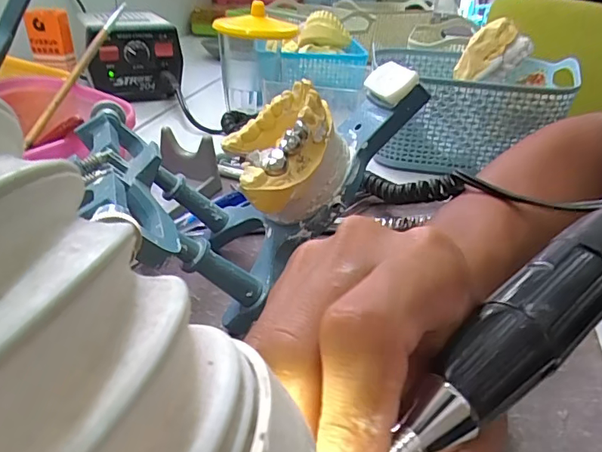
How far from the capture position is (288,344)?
0.394 feet

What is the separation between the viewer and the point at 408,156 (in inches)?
16.69

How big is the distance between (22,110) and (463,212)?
320 millimetres

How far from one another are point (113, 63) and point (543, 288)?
20.24 inches

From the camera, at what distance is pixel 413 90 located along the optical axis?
0.24 m

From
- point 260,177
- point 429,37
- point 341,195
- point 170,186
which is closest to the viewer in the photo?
point 260,177

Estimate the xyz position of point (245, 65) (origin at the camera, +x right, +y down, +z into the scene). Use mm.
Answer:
(-57, -163, 496)

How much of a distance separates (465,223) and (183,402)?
0.22 metres

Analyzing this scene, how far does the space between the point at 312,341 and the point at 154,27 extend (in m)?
0.53

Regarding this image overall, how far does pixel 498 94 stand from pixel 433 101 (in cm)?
4.9

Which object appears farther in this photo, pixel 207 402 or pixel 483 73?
pixel 483 73

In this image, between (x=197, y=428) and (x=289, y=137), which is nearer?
(x=197, y=428)

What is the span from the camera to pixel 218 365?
6.9 cm

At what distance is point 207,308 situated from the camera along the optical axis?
25.2 cm

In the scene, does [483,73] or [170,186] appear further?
[483,73]

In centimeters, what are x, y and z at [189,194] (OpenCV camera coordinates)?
(-6.2, -1.7, 27.1)

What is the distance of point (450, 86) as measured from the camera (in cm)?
38.1

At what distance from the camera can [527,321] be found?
14.0 cm

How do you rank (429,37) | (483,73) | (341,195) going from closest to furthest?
(341,195)
(483,73)
(429,37)

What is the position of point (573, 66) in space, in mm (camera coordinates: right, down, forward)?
(225, -131, 413)

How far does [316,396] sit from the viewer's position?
117mm

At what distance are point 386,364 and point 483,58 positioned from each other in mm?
343

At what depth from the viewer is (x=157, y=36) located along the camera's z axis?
0.54m
